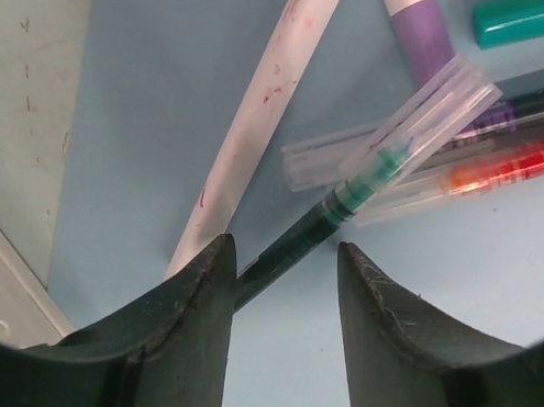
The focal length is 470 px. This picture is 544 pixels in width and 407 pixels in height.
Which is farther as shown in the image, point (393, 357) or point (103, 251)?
point (103, 251)

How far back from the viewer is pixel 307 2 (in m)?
0.127

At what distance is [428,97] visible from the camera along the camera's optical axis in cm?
11.8

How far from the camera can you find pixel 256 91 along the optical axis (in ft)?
0.452

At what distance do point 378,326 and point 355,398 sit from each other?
40 millimetres

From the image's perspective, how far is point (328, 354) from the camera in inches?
6.59

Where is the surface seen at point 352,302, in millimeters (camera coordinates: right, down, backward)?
(20, 24, -116)

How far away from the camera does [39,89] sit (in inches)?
6.52

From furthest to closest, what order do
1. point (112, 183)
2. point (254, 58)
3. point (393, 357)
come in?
point (112, 183) > point (254, 58) > point (393, 357)

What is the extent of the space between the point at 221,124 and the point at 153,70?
0.028 metres

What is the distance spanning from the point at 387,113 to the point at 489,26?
0.035m

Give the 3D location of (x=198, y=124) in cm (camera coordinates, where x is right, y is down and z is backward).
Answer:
(-2.4, -2.6, -15.5)

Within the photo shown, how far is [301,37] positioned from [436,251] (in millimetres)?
77

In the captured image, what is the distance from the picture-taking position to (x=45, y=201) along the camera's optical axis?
17.8 cm

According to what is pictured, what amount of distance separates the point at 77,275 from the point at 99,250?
0.62 inches

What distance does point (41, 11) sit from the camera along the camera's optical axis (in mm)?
157

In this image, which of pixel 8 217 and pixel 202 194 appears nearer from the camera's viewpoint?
pixel 202 194

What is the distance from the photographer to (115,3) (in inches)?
5.91

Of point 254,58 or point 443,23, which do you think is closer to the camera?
point 443,23

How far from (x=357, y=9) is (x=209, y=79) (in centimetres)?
5.0

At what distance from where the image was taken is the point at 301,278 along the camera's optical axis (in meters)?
0.161

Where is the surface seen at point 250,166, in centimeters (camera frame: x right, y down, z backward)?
(-0.7, -1.2, -14.9)

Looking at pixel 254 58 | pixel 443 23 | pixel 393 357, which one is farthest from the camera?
pixel 254 58
